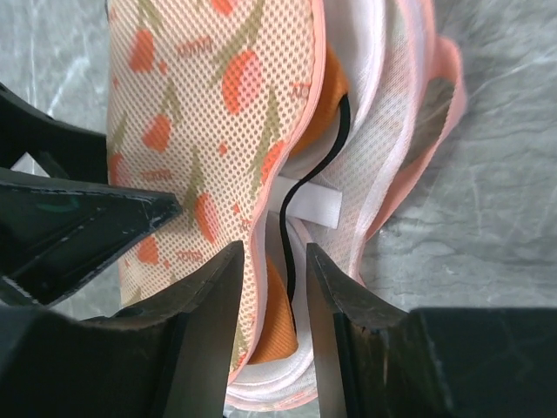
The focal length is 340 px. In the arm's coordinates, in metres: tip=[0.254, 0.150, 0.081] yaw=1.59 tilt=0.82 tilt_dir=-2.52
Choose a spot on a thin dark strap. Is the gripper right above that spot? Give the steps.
Thin dark strap: at (345, 106)
Spot straight below the gripper: (335, 217)
Error right in the image ~ 0.014 m
Error up in the image ~ 0.061 m
Image right, in the arm's axes = (cos(yaw), sin(yaw)) = (cos(1.59), sin(1.59)) = (-0.019, 1.000)
Image up, in the arm's axes = (-sin(yaw), cos(yaw)) = (-1.000, -0.019)
Move = error right * image right + error up * image up = 0.014 * (-0.019, 1.000) + 0.061 * (-1.000, -0.019) = (-0.061, 0.013) m
Goal = tip + move = (0.254, 0.150) + (-0.061, 0.013) = (0.193, 0.163) m
Distance to move = sqrt((-0.061)**2 + 0.013**2) = 0.062 m
Lined up (within 0.02 m)? 0.062 >= 0.02, so no
